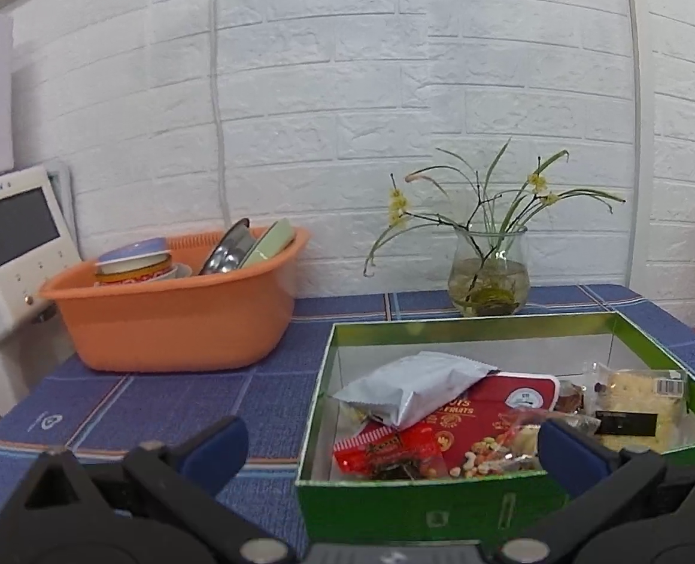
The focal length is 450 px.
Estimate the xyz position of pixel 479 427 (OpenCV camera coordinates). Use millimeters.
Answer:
(84, 93, 267)

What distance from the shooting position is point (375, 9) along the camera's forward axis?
0.565 m

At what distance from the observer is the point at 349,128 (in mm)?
622

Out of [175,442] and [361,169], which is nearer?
[175,442]

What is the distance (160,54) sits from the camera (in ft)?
1.948

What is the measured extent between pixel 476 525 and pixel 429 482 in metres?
0.045

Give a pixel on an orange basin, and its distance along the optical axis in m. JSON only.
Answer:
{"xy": [174, 309], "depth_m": 0.426}

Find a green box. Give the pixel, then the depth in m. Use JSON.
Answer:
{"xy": [419, 508], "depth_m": 0.205}

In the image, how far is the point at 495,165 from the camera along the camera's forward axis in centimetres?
62.4

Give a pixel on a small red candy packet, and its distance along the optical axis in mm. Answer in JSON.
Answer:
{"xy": [383, 450], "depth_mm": 274}

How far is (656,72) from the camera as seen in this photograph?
548mm

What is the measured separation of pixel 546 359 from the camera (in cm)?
39.1

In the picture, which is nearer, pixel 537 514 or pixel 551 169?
pixel 537 514

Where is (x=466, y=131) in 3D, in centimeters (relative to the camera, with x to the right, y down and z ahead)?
(16.8, -22.3, 61.2)

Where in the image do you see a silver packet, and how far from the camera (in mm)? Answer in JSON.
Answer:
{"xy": [413, 387], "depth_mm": 282}

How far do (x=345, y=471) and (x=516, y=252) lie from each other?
38.1 centimetres

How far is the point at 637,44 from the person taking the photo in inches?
20.96

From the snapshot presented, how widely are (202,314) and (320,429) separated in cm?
20.6

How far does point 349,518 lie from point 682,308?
2.558ft

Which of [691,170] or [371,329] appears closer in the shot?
[371,329]

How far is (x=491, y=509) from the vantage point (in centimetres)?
20.3

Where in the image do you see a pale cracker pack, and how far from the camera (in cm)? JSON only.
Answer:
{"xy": [640, 408], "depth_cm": 25.1}
